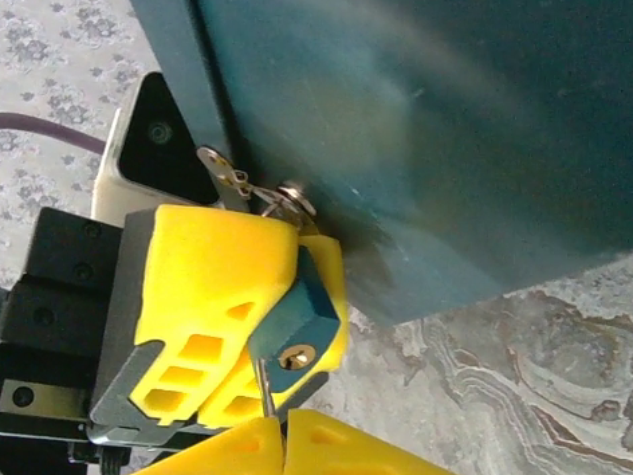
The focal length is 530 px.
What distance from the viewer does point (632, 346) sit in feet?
0.557

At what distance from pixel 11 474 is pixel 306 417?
198mm

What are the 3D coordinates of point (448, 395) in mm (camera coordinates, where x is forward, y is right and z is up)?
(233, 58, -69)

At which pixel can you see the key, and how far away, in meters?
[264,393], 0.117 meters

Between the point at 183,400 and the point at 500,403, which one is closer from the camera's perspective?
the point at 183,400

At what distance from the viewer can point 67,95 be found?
62.1cm

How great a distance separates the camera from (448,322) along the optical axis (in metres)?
0.248

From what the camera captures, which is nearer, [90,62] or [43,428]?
[43,428]

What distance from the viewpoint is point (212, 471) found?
0.070m

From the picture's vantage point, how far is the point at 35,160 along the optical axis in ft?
1.986

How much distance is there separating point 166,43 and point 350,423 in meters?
0.250

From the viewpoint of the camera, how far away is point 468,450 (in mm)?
214

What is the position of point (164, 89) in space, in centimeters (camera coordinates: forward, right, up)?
(18.3, -5.4, 5.3)

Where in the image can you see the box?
[449, 97]

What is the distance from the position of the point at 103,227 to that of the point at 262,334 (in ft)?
0.268

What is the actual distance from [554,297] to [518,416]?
46 millimetres

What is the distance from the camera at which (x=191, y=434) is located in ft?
0.518

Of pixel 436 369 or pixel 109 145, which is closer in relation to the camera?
pixel 109 145

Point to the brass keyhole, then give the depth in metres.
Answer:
(302, 353), 0.115 metres

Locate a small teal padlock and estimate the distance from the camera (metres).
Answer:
(301, 310), 0.109 metres

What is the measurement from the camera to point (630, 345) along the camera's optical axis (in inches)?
6.70
